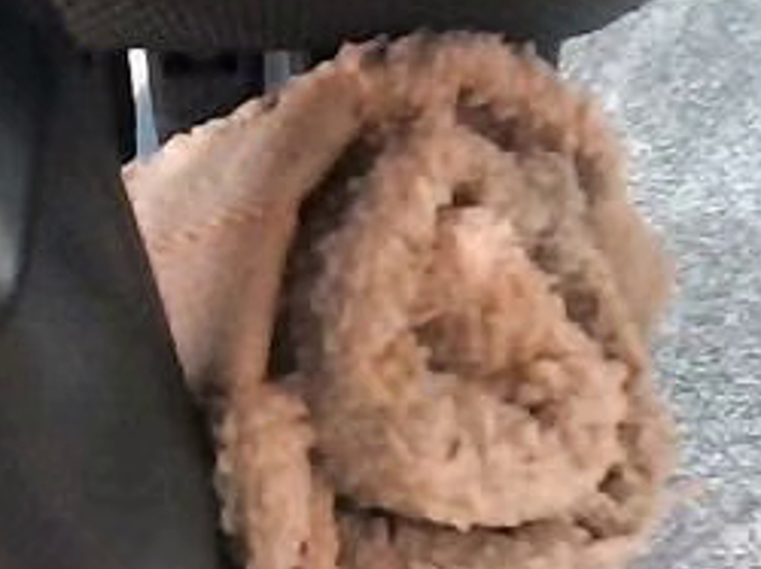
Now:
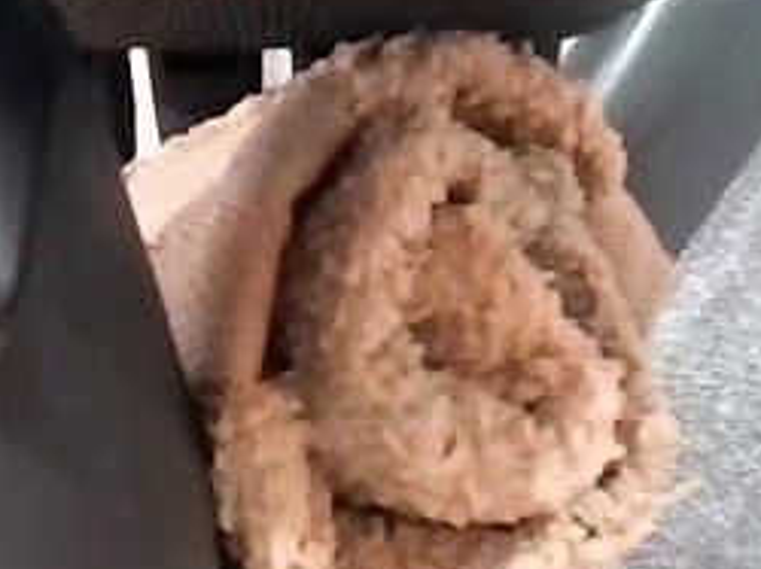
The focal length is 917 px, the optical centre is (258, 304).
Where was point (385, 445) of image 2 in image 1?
moved
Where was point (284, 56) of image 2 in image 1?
moved
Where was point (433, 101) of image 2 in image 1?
moved
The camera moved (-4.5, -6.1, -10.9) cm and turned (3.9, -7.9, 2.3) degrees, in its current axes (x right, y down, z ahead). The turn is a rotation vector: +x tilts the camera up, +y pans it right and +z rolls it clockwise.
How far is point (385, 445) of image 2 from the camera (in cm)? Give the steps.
Match in image 1: it moved, so can't triangulate
Depth by eye ≈ 8.9 cm
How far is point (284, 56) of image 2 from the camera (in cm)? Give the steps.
Match in image 1: it moved, so can't triangulate
Depth by eye ≈ 9.0 cm
